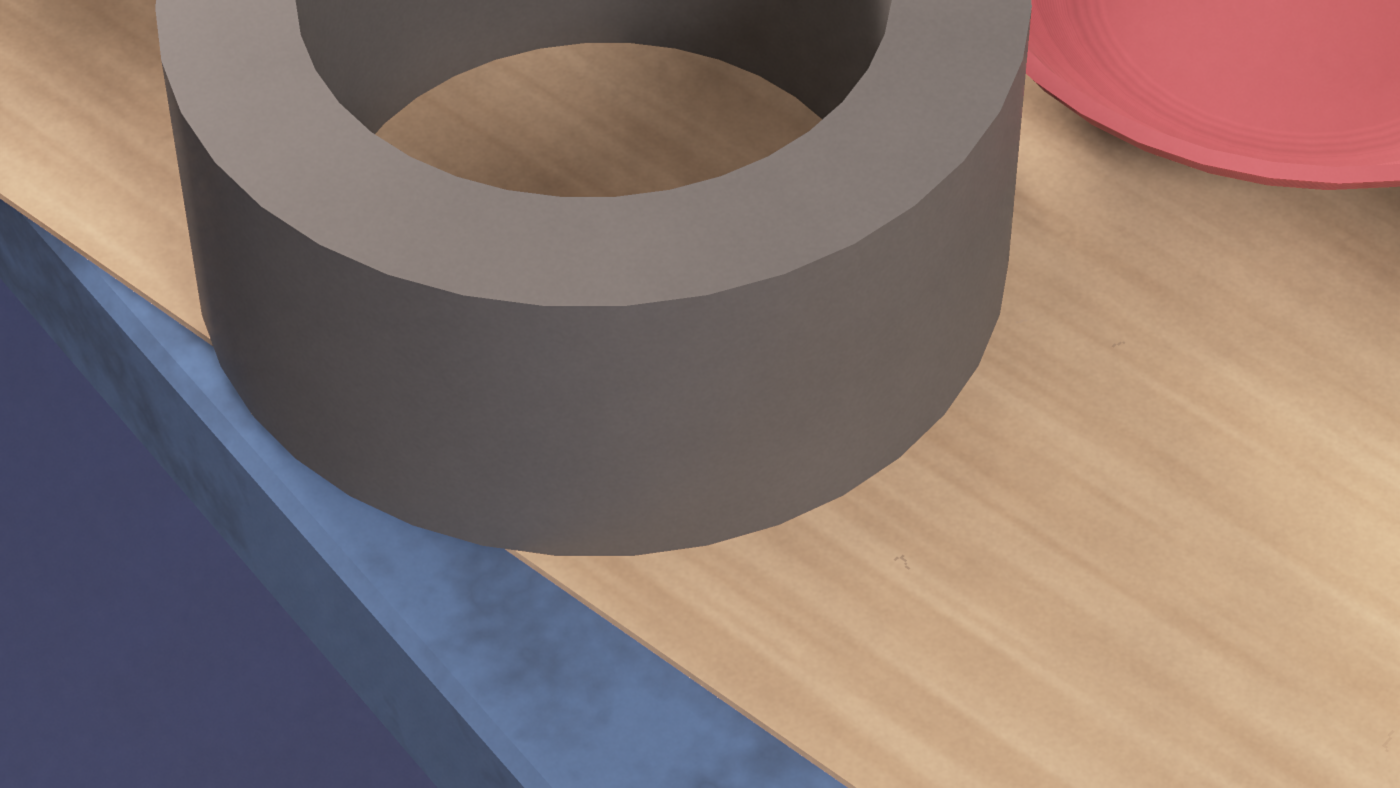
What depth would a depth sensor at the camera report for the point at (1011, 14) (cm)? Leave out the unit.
46.7
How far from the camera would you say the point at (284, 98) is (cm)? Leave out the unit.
45.8
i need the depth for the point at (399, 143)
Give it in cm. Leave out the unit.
51.9
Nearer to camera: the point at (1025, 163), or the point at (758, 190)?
point at (758, 190)
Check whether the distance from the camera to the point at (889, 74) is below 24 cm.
No.
